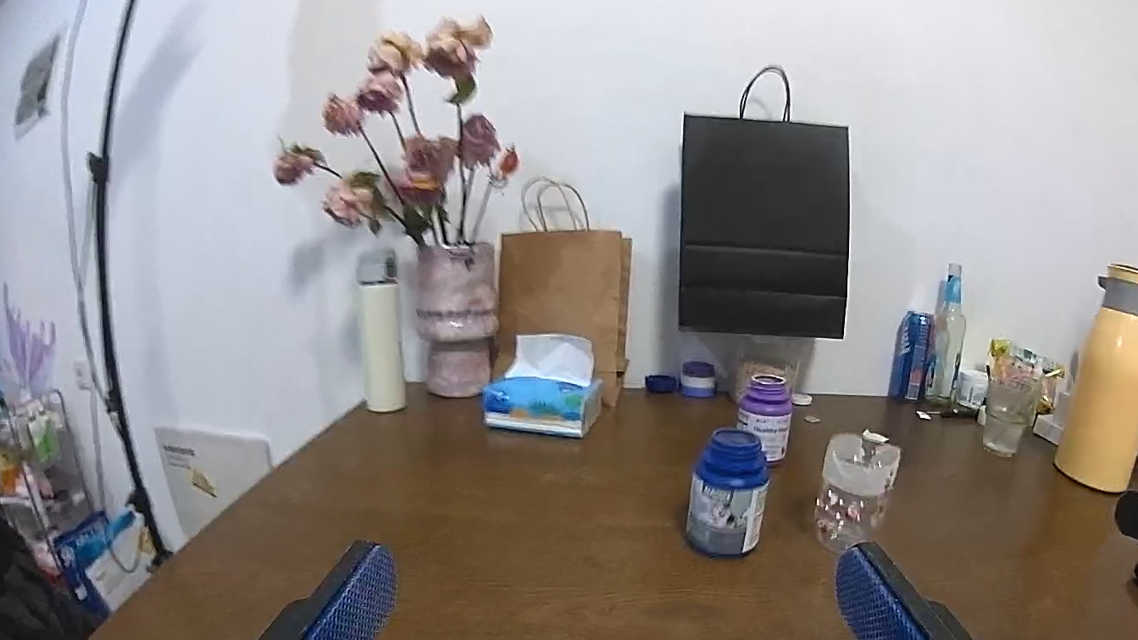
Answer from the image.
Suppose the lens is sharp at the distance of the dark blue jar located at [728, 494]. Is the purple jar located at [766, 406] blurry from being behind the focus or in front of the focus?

behind the focus

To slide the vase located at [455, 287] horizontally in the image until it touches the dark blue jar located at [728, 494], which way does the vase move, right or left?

right

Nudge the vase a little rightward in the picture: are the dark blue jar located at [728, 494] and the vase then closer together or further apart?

closer together

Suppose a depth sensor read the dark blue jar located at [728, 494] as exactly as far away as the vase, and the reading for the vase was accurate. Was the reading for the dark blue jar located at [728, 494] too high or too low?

too high

